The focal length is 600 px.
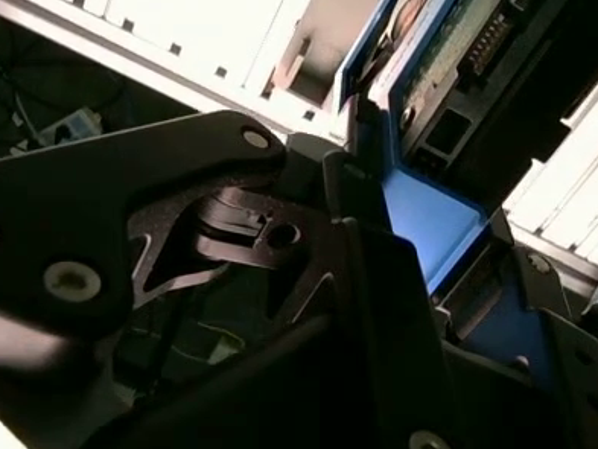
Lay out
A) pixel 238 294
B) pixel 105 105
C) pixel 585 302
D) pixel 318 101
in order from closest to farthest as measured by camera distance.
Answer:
pixel 318 101, pixel 585 302, pixel 105 105, pixel 238 294

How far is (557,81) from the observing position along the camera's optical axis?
11.4cm

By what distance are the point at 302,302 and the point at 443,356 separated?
27mm

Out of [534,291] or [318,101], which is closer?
[534,291]

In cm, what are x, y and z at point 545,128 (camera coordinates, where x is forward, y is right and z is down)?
(11.9, 5.1, -2.0)

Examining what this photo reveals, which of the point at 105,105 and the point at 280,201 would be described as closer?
the point at 280,201

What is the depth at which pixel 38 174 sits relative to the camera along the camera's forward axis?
0.273ft

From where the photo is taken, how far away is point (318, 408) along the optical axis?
0.07 meters

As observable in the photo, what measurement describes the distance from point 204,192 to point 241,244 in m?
0.01

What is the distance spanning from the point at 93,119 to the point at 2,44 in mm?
243

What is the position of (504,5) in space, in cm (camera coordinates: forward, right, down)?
(11.4, 4.1, -4.4)

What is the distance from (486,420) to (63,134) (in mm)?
1543

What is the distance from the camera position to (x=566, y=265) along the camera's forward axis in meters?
0.56

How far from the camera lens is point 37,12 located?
1.614ft

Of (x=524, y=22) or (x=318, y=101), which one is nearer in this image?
(x=524, y=22)

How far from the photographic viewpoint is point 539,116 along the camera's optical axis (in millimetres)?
118

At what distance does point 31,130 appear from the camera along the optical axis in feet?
4.90

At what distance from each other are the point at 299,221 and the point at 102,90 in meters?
1.42

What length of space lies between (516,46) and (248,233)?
0.06 m

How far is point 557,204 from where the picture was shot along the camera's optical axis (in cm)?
52.6

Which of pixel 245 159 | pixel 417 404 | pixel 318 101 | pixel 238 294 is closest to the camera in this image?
pixel 417 404

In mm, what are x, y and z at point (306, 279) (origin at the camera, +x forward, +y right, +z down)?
(101, 1, 9)

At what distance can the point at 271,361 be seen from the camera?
0.08 m
